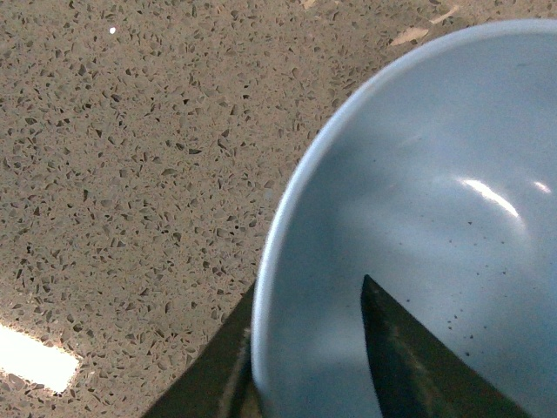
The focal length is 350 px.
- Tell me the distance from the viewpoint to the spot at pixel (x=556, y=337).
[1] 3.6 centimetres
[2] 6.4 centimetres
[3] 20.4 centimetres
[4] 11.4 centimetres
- 4
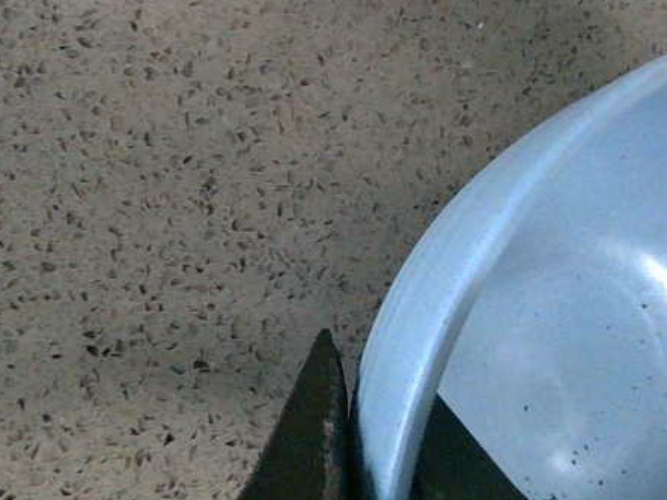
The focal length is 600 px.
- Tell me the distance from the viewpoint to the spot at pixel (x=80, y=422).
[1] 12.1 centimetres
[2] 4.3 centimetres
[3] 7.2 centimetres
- 1
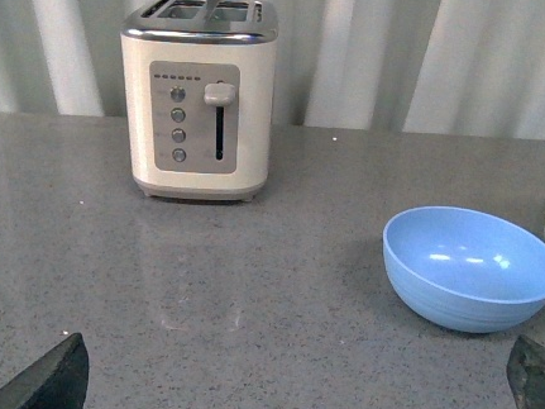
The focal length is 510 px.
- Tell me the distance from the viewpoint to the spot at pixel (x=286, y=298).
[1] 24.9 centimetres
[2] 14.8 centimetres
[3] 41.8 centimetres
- 3
